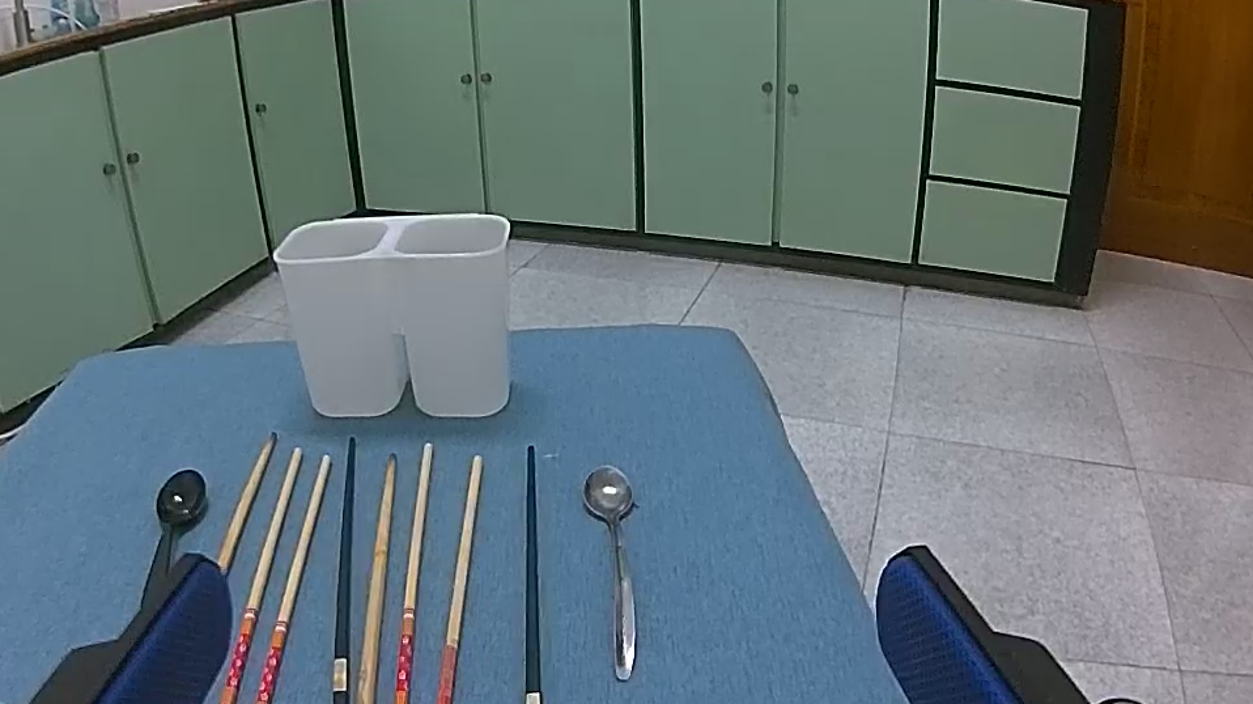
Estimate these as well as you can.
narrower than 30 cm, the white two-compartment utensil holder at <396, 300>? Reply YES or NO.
YES

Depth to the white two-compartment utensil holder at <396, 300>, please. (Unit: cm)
~51 cm

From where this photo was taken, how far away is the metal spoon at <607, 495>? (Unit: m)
~0.45 m

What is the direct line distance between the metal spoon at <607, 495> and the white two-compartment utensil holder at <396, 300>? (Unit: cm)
~18 cm

